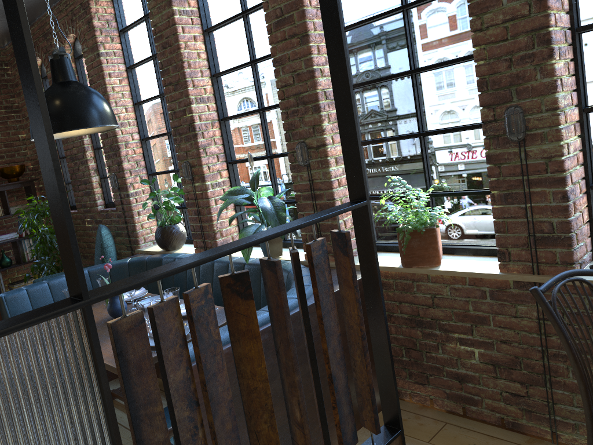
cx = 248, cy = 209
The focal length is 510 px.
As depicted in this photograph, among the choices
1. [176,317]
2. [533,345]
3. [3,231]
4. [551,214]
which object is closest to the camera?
[176,317]

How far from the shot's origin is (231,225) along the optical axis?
13.3ft

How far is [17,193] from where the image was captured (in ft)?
20.9

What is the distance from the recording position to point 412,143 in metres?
2.89

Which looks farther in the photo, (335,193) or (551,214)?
(335,193)

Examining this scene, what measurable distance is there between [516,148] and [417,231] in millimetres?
640

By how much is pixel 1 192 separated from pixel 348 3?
477 centimetres

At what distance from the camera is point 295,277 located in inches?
41.9

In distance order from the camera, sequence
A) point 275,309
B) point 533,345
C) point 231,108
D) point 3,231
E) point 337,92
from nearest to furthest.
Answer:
point 275,309 → point 337,92 → point 533,345 → point 231,108 → point 3,231

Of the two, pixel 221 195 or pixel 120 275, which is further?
pixel 120 275

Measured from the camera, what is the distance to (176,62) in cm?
384

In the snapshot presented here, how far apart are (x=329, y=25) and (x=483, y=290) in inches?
70.2

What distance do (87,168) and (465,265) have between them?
3.97m

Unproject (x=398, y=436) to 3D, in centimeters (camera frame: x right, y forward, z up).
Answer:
(38, 129, -57)

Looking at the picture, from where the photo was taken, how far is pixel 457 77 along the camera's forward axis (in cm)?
262

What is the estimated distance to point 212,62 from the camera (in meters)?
3.96

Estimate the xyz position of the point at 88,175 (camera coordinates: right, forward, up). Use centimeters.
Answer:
(-168, 535, 36)

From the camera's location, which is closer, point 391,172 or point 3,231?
point 391,172

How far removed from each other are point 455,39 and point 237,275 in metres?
2.18

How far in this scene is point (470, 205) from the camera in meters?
2.72

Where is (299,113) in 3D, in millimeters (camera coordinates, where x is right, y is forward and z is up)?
(309, 3069, 574)

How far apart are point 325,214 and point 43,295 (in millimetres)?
3476

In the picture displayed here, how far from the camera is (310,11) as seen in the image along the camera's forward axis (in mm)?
2915
